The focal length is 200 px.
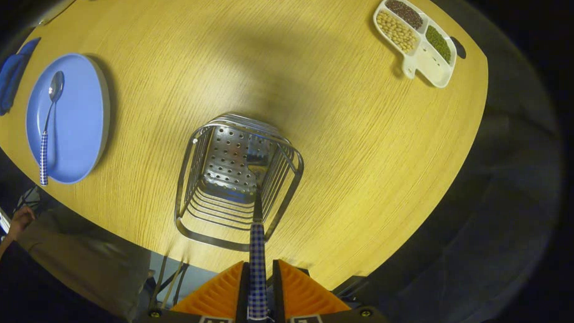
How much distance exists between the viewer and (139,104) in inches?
7.34

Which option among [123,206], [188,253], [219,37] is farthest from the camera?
[188,253]

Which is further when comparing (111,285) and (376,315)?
(111,285)

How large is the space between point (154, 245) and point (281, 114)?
29.3cm

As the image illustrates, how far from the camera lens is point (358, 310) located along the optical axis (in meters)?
0.062

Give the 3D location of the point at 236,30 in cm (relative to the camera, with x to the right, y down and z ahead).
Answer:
(-4.9, -17.1, 18.0)

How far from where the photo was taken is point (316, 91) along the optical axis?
0.219 metres

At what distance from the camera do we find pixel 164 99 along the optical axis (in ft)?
0.631

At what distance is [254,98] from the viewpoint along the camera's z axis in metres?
0.211

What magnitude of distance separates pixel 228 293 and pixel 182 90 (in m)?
0.221

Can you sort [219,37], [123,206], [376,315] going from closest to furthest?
[376,315]
[219,37]
[123,206]

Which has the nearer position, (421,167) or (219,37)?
(219,37)

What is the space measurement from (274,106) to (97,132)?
0.227 m

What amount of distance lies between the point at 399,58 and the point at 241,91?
0.719 feet

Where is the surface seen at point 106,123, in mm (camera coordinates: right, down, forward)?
(-196, -57, 159)

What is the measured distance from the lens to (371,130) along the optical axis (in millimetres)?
245

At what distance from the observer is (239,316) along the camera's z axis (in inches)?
2.56

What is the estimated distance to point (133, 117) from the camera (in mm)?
190

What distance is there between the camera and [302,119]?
0.227m

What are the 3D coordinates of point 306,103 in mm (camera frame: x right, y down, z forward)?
(23, -75, 222)

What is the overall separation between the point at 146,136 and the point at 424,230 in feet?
1.634

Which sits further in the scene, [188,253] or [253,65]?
[188,253]

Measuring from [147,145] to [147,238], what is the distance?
0.173m
